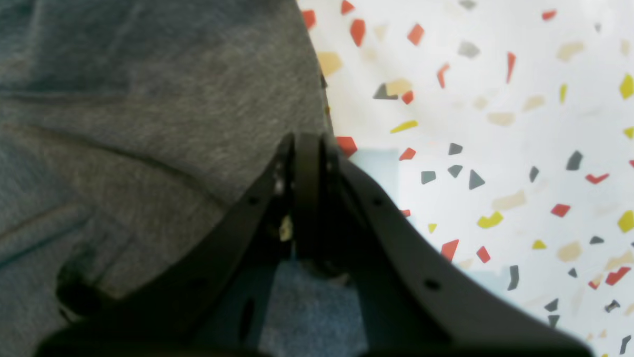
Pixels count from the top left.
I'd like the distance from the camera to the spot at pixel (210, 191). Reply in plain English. Along the camera's viewing axis, the spot at pixel (210, 191) is 13.4 cm out.
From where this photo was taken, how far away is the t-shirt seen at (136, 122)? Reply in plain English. The camera is separated from the t-shirt seen at (136, 122) by 12.7 cm.
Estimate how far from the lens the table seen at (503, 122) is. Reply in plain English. The distance from the camera to the table seen at (503, 122) is 14.4 cm.
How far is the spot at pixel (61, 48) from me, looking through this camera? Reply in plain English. The depth at the spot at pixel (61, 48) is 11.8 cm.
